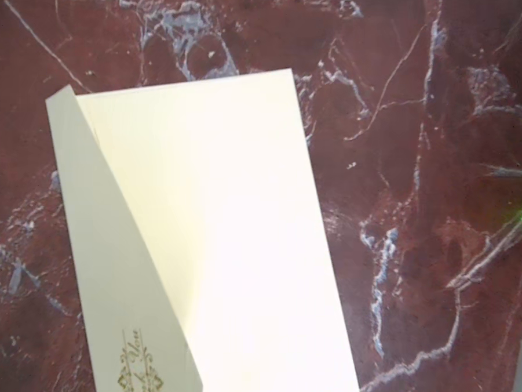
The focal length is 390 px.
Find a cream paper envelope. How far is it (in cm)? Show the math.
Location: (182, 163)
Edge pixels: (91, 355), (340, 306)
Size in pixels = √((340 - 91)² + (355 - 306)²) = 254 px
Real size ≈ 11.1 cm
Distance from the camera = focal length · real size / size in pixels = 390 · 11.1 / 254 = 17.0 cm
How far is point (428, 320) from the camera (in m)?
0.190
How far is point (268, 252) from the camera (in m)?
0.177
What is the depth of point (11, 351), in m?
0.154
